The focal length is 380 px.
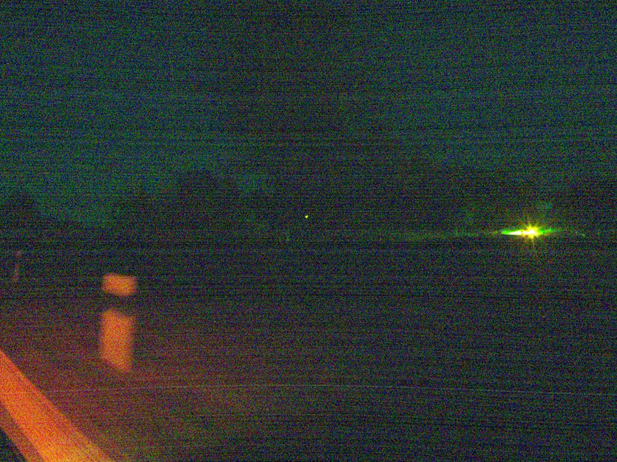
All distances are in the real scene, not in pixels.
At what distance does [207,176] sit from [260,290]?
43.7 meters

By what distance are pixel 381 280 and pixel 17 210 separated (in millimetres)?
55225

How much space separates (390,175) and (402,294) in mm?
3786

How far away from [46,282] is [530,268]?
23407mm

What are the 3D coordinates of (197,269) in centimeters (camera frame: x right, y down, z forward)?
(-379, 128, 1294)

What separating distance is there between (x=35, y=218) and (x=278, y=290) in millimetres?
57913

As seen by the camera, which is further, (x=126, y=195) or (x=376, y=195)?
(x=126, y=195)

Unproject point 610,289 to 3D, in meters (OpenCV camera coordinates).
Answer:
(9.94, 1.88, 13.29)

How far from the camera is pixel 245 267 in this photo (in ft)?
49.2

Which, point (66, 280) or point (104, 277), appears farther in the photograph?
point (104, 277)

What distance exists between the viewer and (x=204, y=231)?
12.5 metres

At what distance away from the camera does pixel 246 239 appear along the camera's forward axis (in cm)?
1406

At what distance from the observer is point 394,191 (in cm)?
1371

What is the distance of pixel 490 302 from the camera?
423 inches

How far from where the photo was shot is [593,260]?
25821 millimetres

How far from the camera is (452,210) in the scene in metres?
70.8

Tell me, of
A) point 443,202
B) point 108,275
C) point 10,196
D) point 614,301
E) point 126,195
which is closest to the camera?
point 614,301

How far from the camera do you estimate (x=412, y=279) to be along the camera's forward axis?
19.2 metres

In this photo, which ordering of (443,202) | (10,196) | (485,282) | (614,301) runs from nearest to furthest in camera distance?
(614,301) → (485,282) → (10,196) → (443,202)

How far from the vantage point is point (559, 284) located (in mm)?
14934

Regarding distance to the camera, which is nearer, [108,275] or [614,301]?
[614,301]

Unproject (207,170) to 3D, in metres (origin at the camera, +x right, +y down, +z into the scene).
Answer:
(-14.46, -8.43, 54.08)

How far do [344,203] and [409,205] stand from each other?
8.46ft
